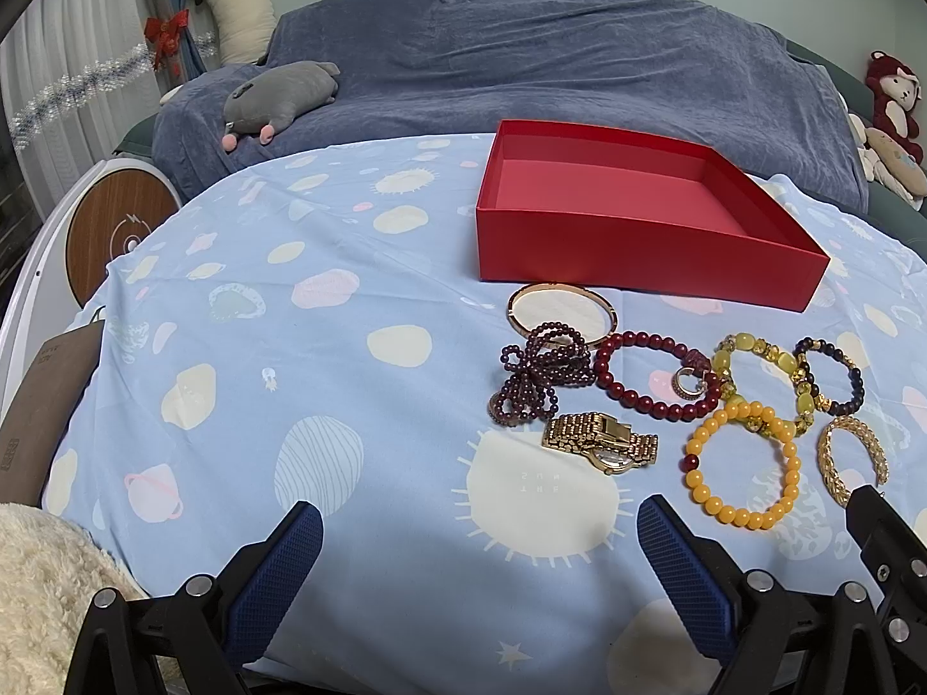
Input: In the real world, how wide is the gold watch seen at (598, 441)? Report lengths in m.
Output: roughly 0.021 m
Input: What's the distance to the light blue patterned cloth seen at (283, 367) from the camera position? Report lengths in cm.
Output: roughly 19.3 cm
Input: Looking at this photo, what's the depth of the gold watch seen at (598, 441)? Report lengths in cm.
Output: roughly 14.9 cm
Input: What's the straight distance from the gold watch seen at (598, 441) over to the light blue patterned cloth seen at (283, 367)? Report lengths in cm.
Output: roughly 16.1 cm
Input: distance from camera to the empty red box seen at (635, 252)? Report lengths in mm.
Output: roughly 201 mm
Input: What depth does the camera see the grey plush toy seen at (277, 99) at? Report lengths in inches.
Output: roughly 30.7 in
